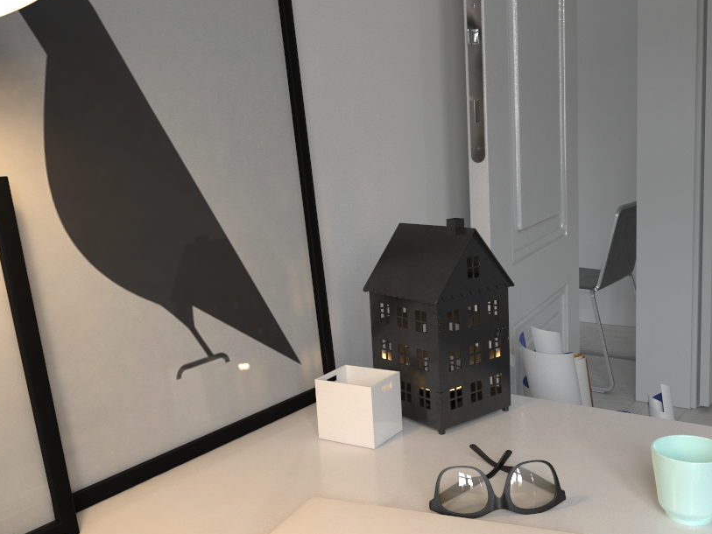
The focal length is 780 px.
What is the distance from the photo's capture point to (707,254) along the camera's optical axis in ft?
9.67

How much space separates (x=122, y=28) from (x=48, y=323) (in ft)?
1.05

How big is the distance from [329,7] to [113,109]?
482 millimetres

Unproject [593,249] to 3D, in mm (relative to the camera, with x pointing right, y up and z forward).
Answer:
(1371, 98, 4489)

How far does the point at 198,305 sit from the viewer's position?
0.90 m

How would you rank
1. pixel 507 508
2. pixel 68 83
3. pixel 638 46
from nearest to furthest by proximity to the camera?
pixel 507 508, pixel 68 83, pixel 638 46

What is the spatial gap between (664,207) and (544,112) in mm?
1670

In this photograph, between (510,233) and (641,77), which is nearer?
(510,233)

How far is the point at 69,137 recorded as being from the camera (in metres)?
0.77

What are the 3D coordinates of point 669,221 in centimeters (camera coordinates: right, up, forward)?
(122, 18, 302)

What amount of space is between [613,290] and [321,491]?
398 cm

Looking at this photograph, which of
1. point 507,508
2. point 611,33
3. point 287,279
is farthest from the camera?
point 611,33

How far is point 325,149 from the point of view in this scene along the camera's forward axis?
1.19 meters

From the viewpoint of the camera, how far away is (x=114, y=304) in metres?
0.81

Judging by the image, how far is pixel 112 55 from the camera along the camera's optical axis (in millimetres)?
817

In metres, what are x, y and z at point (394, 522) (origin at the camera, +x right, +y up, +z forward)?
(0.03, -0.23, 0.68)

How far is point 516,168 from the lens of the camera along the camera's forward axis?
144 cm

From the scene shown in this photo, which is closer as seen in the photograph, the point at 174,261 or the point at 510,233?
the point at 174,261

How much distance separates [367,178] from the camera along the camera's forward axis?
128 centimetres

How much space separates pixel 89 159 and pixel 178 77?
16 cm

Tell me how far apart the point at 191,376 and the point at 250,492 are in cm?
17

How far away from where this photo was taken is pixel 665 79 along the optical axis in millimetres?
2952

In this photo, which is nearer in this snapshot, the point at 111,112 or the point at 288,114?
the point at 111,112
